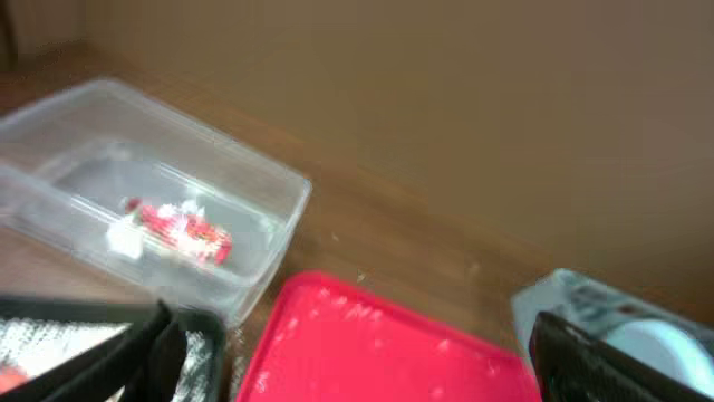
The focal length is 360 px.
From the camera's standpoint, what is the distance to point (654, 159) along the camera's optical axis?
615mm

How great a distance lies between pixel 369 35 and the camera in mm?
572

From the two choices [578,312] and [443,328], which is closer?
[443,328]

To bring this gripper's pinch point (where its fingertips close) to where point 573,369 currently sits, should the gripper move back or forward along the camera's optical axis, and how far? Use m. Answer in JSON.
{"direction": "back", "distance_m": 0.019}

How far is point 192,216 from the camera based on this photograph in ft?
1.499

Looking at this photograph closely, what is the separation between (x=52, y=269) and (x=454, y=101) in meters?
0.598

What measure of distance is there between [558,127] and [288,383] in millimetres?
572

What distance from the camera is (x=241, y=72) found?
2.141ft

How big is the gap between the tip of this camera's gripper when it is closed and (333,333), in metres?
0.399

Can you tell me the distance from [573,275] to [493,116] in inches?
11.74

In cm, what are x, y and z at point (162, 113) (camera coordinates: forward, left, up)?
(47.8, 26.0, 11.8)

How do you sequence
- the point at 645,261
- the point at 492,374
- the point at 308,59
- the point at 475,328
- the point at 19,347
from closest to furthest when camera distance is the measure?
the point at 19,347 < the point at 492,374 < the point at 475,328 < the point at 308,59 < the point at 645,261

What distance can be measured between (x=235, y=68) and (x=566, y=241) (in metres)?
0.746

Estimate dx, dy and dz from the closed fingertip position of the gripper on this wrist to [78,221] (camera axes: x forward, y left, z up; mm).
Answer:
(276, 288, 13)

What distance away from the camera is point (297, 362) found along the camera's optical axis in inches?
16.81

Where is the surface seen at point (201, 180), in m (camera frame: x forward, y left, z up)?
(0.541, 0.234, 0.032)

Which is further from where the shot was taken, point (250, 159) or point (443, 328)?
point (443, 328)

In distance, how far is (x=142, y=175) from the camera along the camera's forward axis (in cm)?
51.8

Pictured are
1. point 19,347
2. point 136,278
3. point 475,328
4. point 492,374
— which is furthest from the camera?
point 475,328

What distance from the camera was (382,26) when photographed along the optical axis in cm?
56.1

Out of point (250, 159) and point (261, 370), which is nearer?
point (261, 370)

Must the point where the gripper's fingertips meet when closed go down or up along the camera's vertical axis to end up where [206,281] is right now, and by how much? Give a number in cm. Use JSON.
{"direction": "down", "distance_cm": 5.4}

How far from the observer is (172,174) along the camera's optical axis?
0.538 metres

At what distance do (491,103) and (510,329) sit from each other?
0.380 m

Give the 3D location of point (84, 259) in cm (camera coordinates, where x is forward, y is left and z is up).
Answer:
(41.0, 31.3, -6.6)

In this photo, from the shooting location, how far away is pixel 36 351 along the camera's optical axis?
338mm

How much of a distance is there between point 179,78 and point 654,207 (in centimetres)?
93.1
